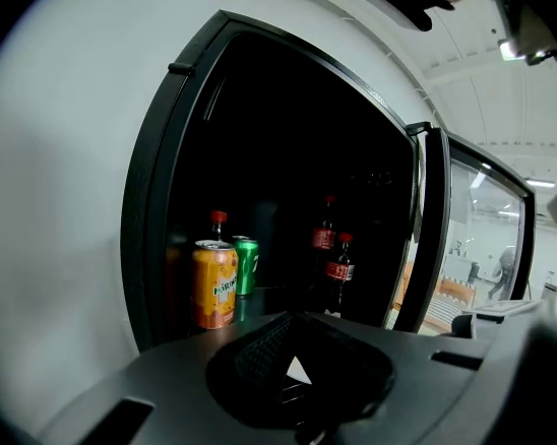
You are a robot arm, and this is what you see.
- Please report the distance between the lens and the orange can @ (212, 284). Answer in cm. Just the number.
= 17.0
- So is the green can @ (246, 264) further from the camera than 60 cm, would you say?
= no
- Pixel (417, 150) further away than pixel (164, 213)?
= yes
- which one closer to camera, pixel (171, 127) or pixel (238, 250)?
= pixel (171, 127)
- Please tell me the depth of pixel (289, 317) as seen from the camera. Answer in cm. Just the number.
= 9.0
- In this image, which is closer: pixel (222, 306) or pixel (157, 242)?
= pixel (157, 242)
